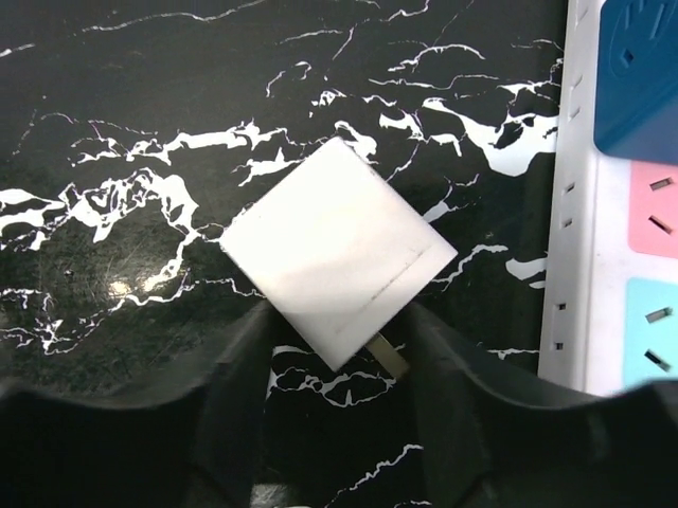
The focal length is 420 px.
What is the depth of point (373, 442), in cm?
14.5
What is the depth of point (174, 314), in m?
0.157
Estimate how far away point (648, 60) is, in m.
0.108
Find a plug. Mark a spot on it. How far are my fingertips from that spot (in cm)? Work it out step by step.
Where the fingertips would meet: pixel (338, 312), depth ≈ 14.9 cm
Plug: pixel (333, 246), depth ≈ 12.8 cm
Forward = object depth − fingertip depth = 12.8 − 14.9 = -2.1 cm
Right of the fingertips ≈ -0.1 cm
Down from the fingertips ≈ -2.3 cm
Total distance = √(forward² + right² + down²) = √((-2.1)² + (-0.1)² + (-2.3)²) = 3.1 cm
